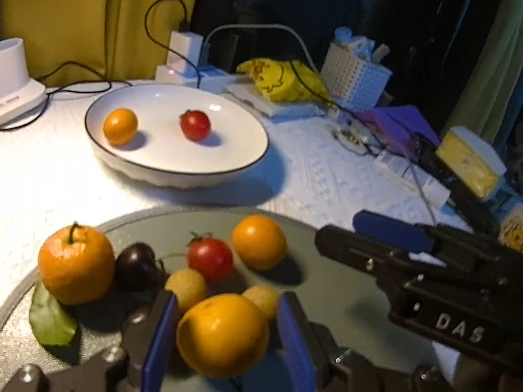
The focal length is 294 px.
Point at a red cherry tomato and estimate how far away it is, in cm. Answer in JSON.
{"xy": [209, 257], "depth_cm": 16.6}
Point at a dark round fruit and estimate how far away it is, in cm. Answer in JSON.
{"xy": [136, 265], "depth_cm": 15.2}
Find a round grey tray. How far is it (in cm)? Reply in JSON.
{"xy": [8, 348], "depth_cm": 11.5}
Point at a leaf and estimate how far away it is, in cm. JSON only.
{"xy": [52, 319], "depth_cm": 13.4}
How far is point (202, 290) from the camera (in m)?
0.155
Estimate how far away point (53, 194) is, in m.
0.199
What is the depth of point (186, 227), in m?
0.211
